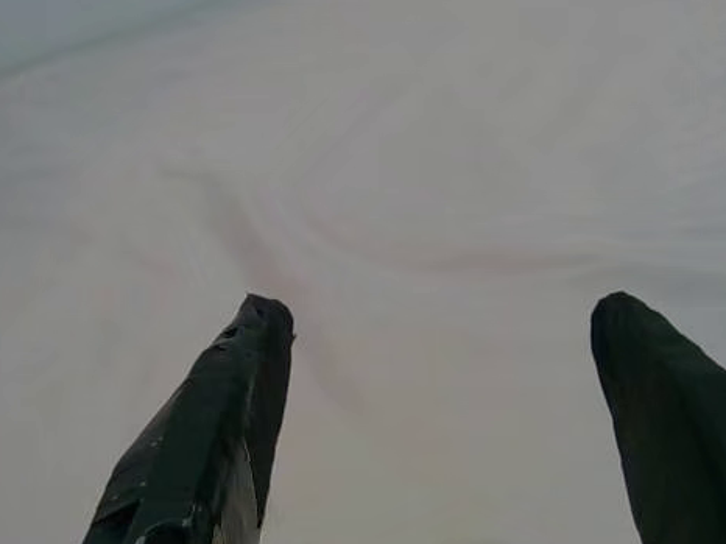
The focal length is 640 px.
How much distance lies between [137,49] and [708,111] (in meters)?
0.628

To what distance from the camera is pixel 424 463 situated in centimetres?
23.8

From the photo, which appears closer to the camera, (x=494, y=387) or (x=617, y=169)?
(x=494, y=387)

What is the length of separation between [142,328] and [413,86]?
26.2 centimetres

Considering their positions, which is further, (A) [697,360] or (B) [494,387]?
(B) [494,387]

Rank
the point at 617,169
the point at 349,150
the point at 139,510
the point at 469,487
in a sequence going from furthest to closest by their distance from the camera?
the point at 349,150, the point at 617,169, the point at 469,487, the point at 139,510

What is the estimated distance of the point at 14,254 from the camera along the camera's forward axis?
420mm

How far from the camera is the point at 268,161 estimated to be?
430 millimetres

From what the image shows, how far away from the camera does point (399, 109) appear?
1.457 feet

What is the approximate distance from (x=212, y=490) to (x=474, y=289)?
0.243 metres

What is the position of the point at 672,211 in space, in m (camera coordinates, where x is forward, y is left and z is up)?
(0.306, -0.151, 0.030)

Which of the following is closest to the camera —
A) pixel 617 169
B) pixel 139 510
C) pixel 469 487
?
pixel 139 510

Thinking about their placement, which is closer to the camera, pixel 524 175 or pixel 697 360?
pixel 697 360

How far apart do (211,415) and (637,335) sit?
61mm

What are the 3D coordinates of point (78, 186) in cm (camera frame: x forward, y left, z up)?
(46.8, 20.8, 6.3)

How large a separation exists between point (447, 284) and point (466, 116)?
0.526ft

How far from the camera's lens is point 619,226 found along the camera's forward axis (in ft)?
1.007

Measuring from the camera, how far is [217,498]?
6.7 cm

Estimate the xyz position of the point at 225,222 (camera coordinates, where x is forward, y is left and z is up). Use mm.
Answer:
(387, 83, 30)

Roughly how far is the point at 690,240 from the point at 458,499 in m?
0.164

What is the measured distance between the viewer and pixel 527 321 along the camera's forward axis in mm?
277

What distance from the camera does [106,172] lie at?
0.473 meters

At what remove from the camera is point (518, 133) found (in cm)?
38.9
